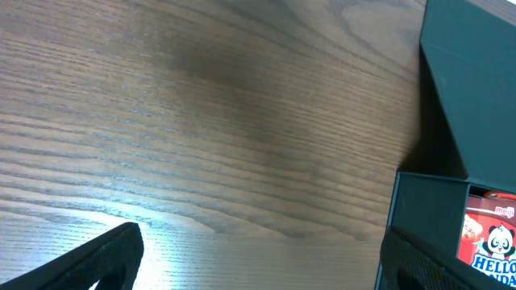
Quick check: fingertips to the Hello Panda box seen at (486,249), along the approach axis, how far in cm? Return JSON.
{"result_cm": 10.2}
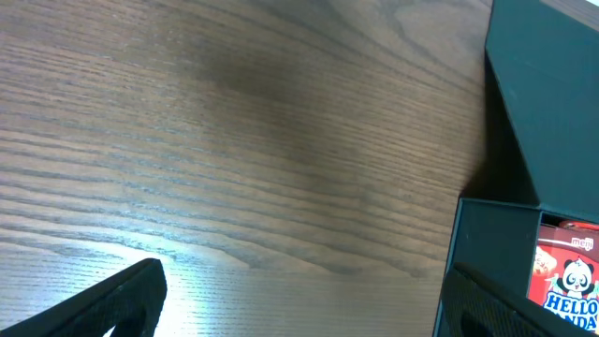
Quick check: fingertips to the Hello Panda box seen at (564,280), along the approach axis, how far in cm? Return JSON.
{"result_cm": 10.8}
